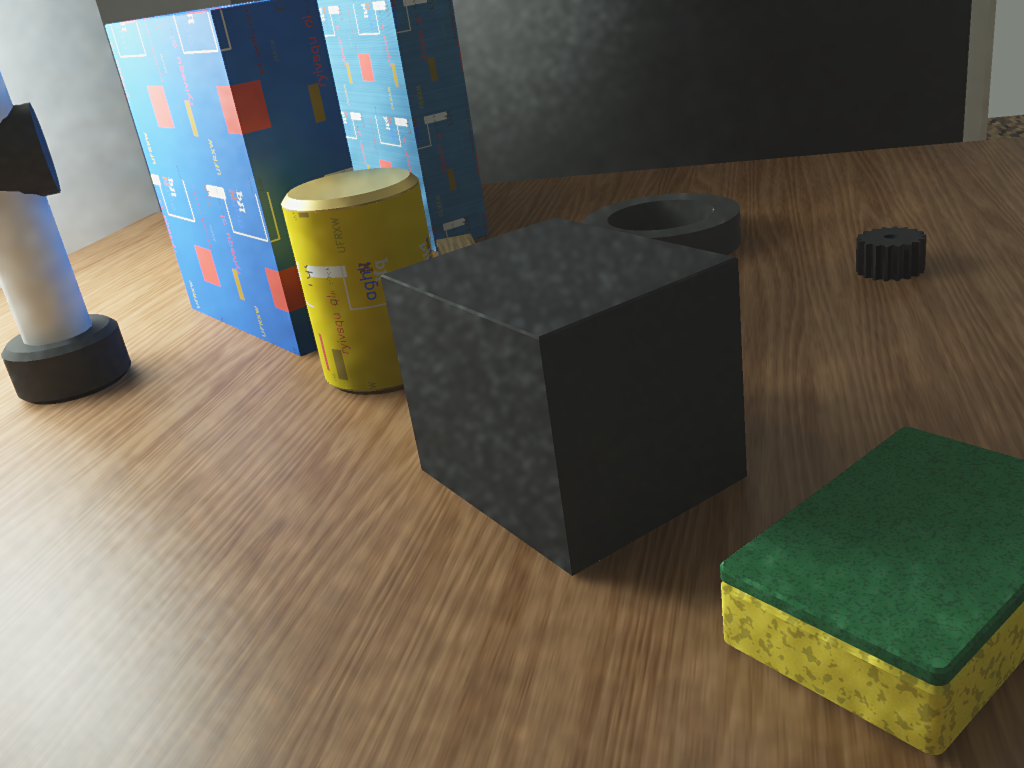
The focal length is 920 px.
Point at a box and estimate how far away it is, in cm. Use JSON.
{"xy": [574, 381], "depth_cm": 31.1}
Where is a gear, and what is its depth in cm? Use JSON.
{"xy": [891, 253], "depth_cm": 54.6}
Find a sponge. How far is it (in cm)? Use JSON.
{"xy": [892, 587], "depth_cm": 26.2}
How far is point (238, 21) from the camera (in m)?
0.502
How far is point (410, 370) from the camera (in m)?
0.393
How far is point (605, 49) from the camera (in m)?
1.162
